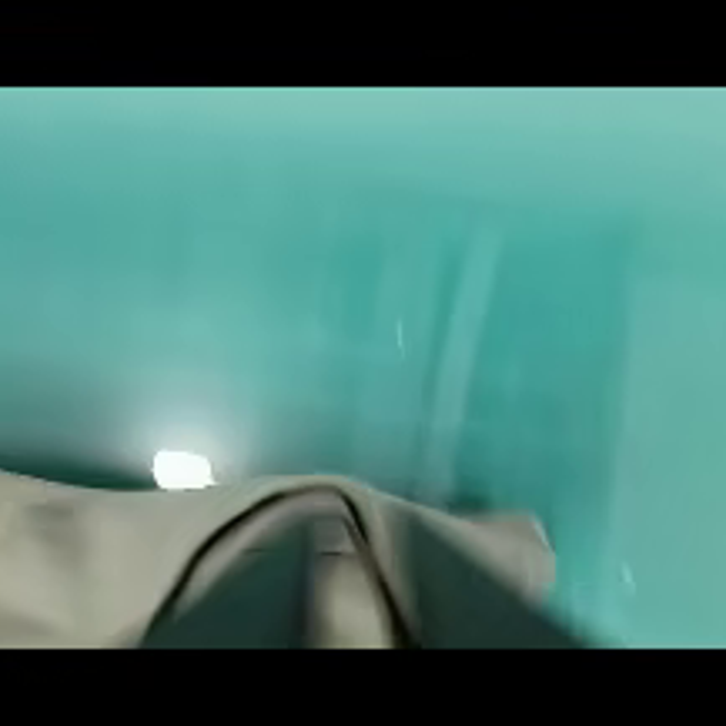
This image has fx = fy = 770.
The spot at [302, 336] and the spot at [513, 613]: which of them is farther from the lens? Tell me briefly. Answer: Looks like the spot at [302, 336].
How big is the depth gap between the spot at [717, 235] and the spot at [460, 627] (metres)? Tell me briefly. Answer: Around 0.307 meters, I think.
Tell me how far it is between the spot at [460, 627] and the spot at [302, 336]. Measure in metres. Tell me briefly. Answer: 0.317 meters or so.
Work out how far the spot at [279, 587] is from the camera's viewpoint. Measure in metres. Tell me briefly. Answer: 0.122 meters or so.
